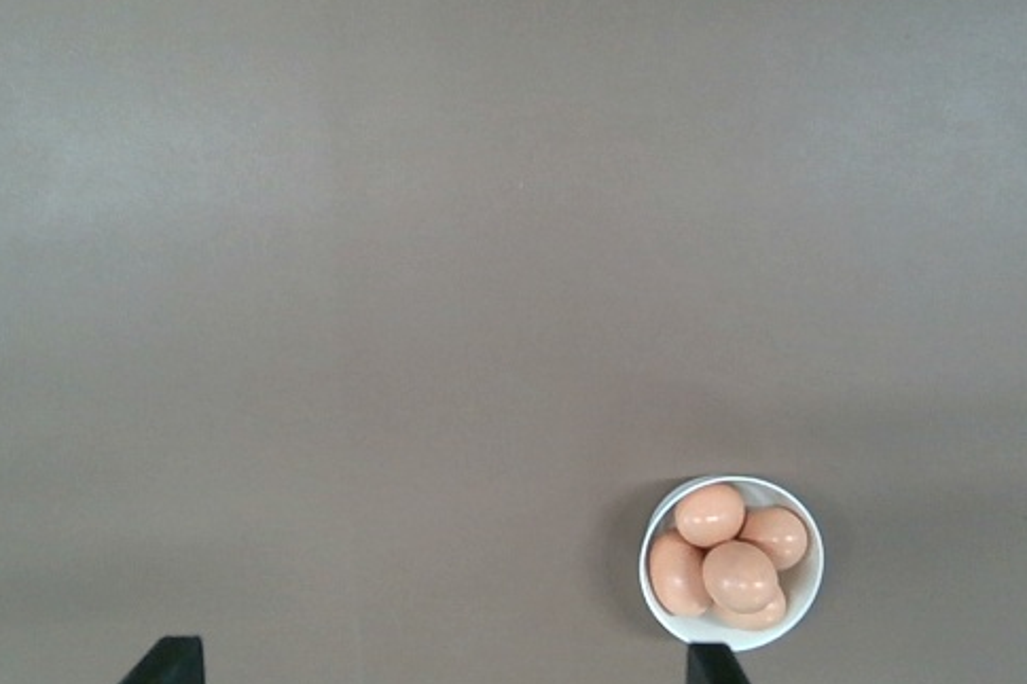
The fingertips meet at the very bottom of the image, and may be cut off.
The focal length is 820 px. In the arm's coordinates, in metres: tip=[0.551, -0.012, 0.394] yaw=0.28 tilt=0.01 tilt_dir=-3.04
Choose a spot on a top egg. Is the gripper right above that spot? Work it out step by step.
Top egg: pixel (710, 515)
Spot straight below the gripper: (493, 384)
Error right in the picture ~ 0.137 m
Error up in the picture ~ -0.079 m
Picture right, in the arm's axes = (cos(yaw), sin(yaw)) = (cos(0.28), sin(0.28)) = (0.961, 0.276)
Picture up, in the arm's axes = (-sin(yaw), cos(yaw)) = (-0.276, 0.961)
Move = error right * picture right + error up * picture up = 0.137 * (0.961, 0.276) + (-0.079) * (-0.276, 0.961) = (0.153, -0.038) m
Goal = tip + move = (0.551, -0.012) + (0.153, -0.038) = (0.704, -0.050) m
Length of the move = sqrt(0.153**2 + (-0.038)**2) = 0.158 m
Lined up (within 0.02 m)? 0.158 >= 0.02, so no
